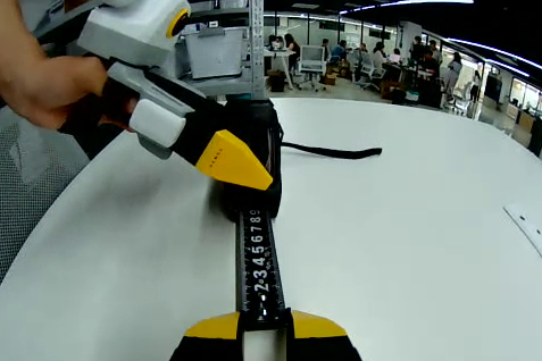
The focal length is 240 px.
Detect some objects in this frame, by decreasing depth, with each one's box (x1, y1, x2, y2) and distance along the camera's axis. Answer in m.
- white office chair: [356, 52, 385, 90], 4.082 m
- white office chair: [447, 82, 473, 116], 3.720 m
- white office chair: [298, 45, 326, 92], 3.443 m
- gray metal shelf: [190, 8, 249, 22], 1.613 m
- gray plastic storage bin: [160, 39, 190, 78], 1.077 m
- gray plastic storage bin: [185, 27, 247, 79], 0.967 m
- gray metal shelf: [183, 68, 253, 96], 0.917 m

